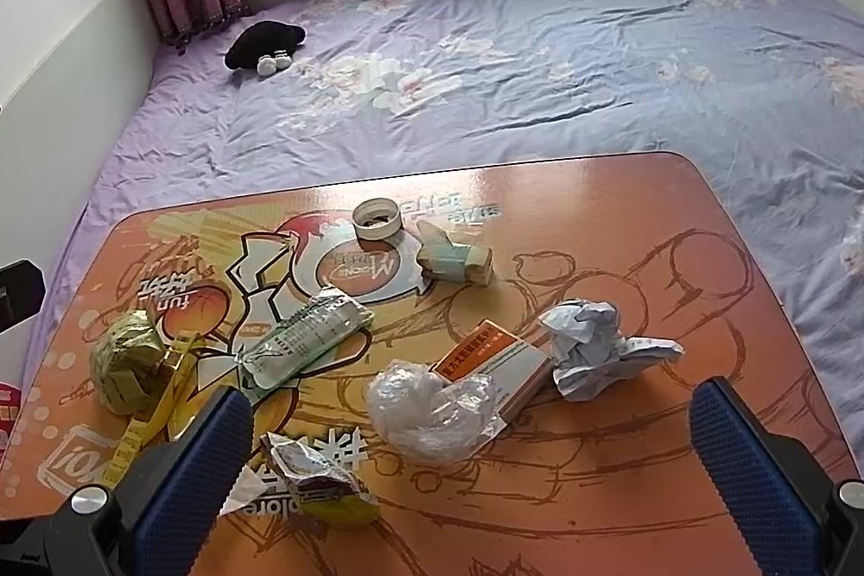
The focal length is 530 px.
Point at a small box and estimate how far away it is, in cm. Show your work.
Location: (492, 351)
Opposite edges: (459, 341), (534, 393)
Apparent span = √((534 - 459)² + (393 - 341)²) = 91 px
Physical span ≈ 5.3 cm
Depth = focal length × physical span / apparent span = 530 × 5.3 / 91 = 30.9 cm
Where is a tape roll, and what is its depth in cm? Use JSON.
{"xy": [378, 218], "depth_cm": 41.9}
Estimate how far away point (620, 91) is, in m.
1.02
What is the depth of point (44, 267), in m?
0.74
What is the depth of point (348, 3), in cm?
152.2
